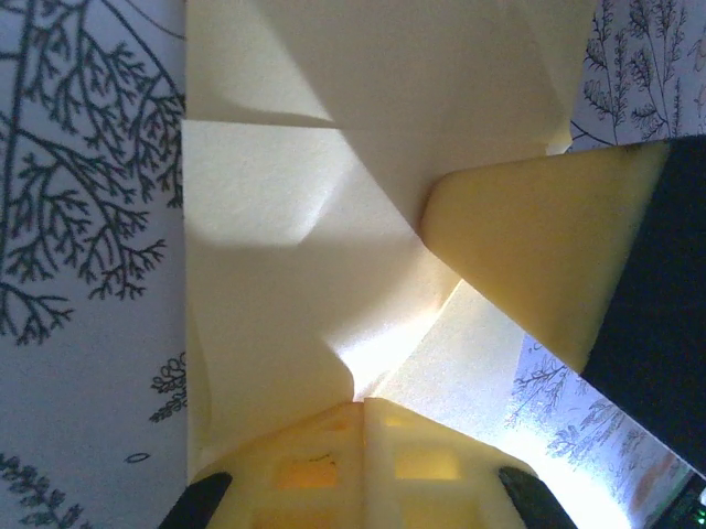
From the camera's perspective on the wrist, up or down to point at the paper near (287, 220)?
up
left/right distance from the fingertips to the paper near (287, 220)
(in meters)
0.013 m left
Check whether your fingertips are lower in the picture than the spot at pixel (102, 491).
no
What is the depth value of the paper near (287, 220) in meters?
about 0.071 m
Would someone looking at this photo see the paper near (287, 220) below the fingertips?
no
